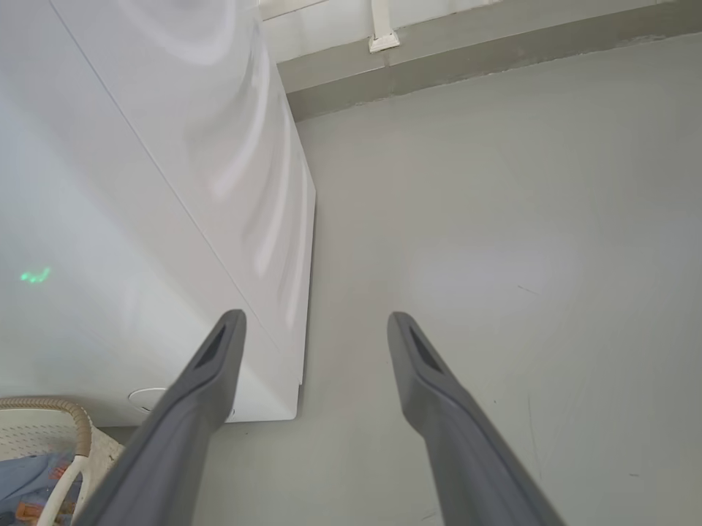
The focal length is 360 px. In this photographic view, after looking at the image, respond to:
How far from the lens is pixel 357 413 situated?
383 millimetres

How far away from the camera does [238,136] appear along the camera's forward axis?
12.48 inches

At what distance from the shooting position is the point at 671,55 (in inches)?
28.26

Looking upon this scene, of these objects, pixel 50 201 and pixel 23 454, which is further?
pixel 23 454

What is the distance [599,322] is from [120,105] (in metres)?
0.460

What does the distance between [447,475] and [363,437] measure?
12.70 inches

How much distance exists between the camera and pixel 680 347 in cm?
36.8

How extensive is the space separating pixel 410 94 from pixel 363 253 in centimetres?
48.9

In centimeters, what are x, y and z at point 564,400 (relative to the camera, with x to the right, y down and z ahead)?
(19.6, 12.8, 35.6)

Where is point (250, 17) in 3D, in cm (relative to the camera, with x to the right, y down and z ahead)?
(-11.5, -28.4, 40.2)

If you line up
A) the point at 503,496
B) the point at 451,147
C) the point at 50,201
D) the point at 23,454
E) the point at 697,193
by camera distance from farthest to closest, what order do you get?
1. the point at 451,147
2. the point at 697,193
3. the point at 23,454
4. the point at 50,201
5. the point at 503,496

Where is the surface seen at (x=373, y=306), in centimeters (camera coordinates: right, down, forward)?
(2.8, 5.7, 47.2)

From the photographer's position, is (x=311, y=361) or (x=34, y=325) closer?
(x=34, y=325)

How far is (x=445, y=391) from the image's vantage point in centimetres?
8.1

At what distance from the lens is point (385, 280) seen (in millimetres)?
497

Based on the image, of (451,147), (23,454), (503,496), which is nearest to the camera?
(503,496)

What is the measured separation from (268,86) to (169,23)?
0.717ft

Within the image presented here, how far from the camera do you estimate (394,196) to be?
614mm

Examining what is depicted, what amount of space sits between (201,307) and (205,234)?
50 mm

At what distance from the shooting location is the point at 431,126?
0.730 meters

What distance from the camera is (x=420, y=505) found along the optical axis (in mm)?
319

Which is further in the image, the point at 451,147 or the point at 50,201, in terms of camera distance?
the point at 451,147

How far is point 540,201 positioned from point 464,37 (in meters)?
0.484
